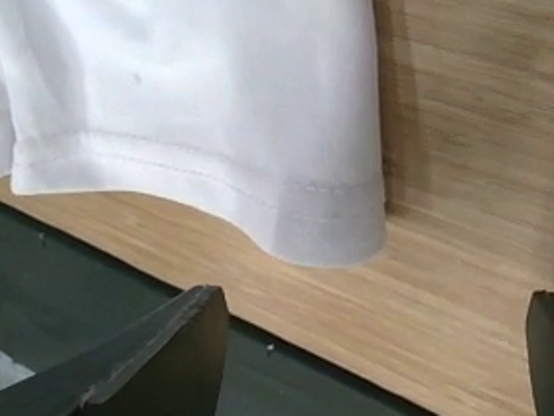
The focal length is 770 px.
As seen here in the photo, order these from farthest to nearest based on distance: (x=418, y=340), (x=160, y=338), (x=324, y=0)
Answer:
(x=418, y=340) → (x=324, y=0) → (x=160, y=338)

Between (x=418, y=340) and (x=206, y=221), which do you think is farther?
(x=206, y=221)

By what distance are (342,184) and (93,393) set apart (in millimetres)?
77

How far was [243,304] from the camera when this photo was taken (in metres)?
0.235

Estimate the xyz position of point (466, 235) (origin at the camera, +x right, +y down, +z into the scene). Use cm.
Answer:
(4.0, 0.6, 16.0)

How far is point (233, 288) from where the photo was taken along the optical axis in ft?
0.768

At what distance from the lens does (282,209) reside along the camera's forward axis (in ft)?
0.556

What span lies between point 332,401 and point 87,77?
114 millimetres

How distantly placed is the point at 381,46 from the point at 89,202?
5.64 inches

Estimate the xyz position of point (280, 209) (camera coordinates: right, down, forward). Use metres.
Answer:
(0.001, 0.000, 0.170)

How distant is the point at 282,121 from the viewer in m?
0.163

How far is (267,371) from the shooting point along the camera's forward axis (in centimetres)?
24.3

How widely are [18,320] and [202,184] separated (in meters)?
0.195

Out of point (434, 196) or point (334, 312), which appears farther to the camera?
point (334, 312)

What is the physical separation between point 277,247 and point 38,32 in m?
0.089

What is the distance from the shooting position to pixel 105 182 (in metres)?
0.221

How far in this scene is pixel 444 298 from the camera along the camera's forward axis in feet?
0.576

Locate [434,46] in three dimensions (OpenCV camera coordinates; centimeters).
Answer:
(2.9, -3.0, 14.0)

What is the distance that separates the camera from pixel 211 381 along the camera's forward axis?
14.4cm

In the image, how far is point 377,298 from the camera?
192 millimetres

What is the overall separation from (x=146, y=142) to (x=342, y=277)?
2.41 inches

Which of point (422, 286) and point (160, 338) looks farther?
point (422, 286)

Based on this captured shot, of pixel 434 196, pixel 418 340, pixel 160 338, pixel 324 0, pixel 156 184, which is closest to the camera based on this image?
pixel 160 338
